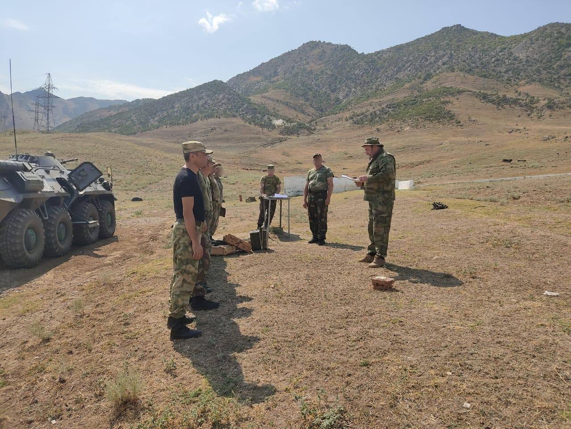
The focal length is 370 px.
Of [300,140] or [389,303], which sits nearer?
[389,303]

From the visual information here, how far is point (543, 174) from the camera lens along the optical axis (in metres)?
20.3

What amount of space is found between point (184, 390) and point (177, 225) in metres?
1.65

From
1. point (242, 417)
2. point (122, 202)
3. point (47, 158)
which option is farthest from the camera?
point (122, 202)

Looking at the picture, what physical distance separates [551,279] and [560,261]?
0.95 meters

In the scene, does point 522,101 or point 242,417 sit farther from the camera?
point 522,101

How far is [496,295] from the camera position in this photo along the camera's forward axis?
15.4 feet

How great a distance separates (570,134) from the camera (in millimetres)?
33938

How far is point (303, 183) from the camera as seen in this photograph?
2131cm

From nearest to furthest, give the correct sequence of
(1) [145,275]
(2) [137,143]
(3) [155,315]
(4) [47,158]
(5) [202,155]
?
1. (5) [202,155]
2. (3) [155,315]
3. (1) [145,275]
4. (4) [47,158]
5. (2) [137,143]

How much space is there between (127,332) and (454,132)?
5849 centimetres

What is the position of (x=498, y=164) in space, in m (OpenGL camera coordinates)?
(16.57, 3.88, -28.70)

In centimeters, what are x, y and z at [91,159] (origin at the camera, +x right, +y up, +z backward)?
(-1965, 553, -3725)

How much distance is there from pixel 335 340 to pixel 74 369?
2.60 meters

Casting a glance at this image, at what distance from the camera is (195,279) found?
4.05 meters

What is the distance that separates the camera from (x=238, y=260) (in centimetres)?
734

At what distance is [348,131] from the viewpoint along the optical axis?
236 feet

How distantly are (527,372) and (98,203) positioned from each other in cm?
1072

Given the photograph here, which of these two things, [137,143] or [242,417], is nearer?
[242,417]

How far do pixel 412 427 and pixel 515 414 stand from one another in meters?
0.72

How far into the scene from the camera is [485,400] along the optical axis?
2.69 meters

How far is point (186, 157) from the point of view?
3.97 meters

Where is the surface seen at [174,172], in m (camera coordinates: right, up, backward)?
(-11.01, 4.14, -36.56)
